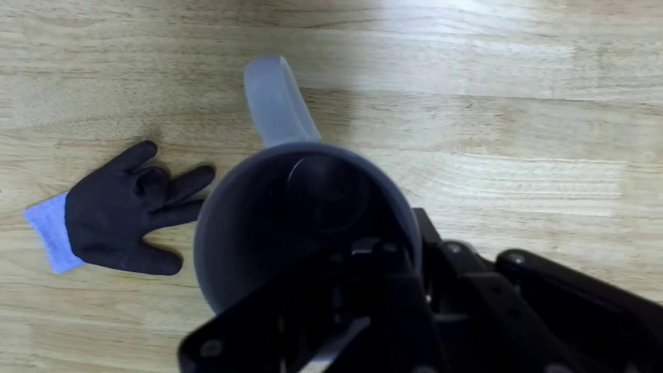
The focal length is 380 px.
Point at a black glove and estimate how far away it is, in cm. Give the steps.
Pixel: (111, 223)
Edge pixels: (74, 185), (180, 224)
Apparent size = √((180 − 74)² + (224 − 185)²) = 113 px
Real size ≈ 10.6 cm
Distance = focal length × real size ÷ apparent size = 380 × 10.6 ÷ 113 = 35.6 cm
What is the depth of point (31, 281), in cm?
39.4
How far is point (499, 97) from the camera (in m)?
0.336
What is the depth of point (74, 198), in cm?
36.0
